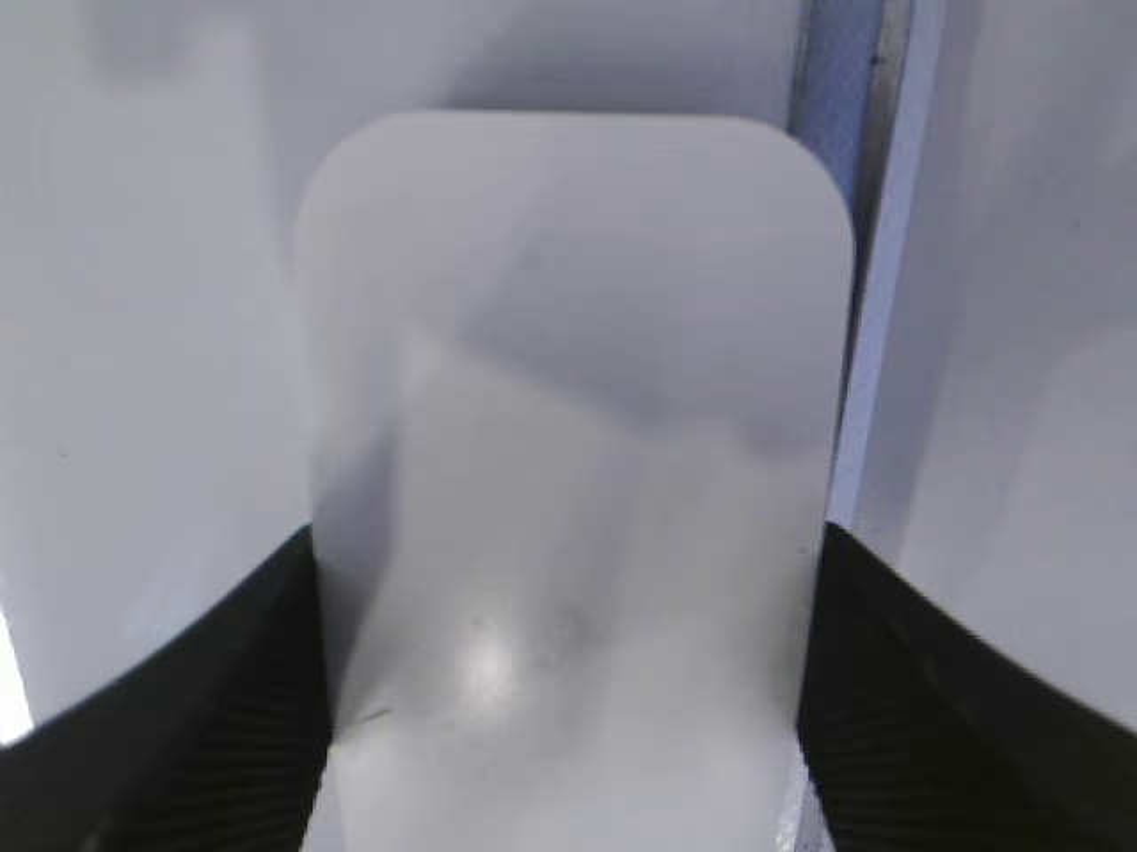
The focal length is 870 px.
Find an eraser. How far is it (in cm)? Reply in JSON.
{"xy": [569, 444], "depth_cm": 10.3}
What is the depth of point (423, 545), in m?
0.106
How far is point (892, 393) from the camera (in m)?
0.137
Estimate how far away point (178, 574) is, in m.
0.135
